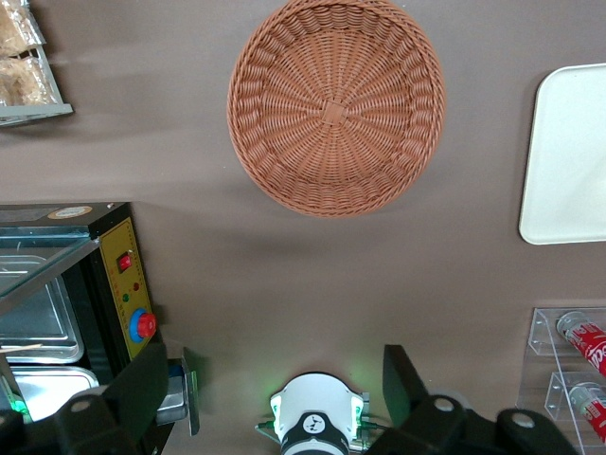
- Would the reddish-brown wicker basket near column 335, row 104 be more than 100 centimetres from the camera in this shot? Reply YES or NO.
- NO
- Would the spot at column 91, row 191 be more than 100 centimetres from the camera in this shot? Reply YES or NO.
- NO
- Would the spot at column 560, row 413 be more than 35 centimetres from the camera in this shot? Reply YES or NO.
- YES
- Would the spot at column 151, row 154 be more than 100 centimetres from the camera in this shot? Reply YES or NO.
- NO
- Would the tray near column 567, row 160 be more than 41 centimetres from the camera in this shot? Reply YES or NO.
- YES
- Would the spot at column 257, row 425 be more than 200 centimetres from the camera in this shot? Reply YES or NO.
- NO
